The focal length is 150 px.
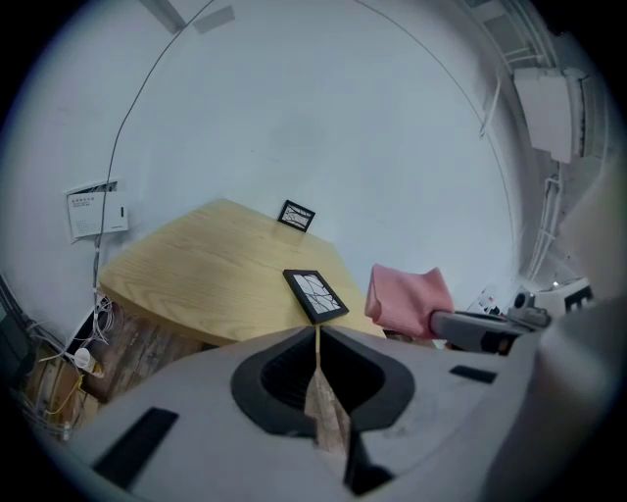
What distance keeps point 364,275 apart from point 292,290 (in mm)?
720

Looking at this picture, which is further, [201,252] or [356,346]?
[201,252]

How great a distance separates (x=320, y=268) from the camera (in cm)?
48.6

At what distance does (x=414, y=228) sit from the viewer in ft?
2.729

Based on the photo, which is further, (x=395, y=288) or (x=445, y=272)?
(x=445, y=272)

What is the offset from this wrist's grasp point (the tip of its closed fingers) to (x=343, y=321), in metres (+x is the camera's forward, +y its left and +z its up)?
(0.208, -0.057, -0.107)

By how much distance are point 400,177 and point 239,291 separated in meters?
0.860

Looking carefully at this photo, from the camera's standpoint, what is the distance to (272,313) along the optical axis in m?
0.248

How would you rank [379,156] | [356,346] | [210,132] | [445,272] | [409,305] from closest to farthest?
[356,346] < [409,305] < [210,132] < [379,156] < [445,272]

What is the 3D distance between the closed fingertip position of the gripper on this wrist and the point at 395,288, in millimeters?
113

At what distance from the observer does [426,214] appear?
79.5 cm

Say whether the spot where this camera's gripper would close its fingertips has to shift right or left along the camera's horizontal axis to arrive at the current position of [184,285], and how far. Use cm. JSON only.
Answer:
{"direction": "left", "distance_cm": 22.1}

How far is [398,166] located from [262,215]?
2.372 ft

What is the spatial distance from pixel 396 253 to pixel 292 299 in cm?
83.1

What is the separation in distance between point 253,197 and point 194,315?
572mm

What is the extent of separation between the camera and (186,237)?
281 millimetres

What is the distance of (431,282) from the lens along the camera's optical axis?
16.2 centimetres

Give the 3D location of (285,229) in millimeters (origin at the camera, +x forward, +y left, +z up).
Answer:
(628, 127, 92)

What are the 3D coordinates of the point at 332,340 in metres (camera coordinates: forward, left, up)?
(0.092, -0.012, -0.061)

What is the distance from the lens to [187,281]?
0.662 ft

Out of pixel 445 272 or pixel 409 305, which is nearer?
pixel 409 305

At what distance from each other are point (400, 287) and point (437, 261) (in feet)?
3.999

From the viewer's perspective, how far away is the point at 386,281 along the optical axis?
180mm

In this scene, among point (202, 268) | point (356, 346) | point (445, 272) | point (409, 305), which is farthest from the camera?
point (445, 272)

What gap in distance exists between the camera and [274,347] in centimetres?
7.4

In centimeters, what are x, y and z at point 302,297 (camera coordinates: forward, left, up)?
(30.3, 2.7, -9.8)

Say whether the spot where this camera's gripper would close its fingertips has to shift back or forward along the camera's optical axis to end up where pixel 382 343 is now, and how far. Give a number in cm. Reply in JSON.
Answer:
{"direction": "back", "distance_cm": 3.6}
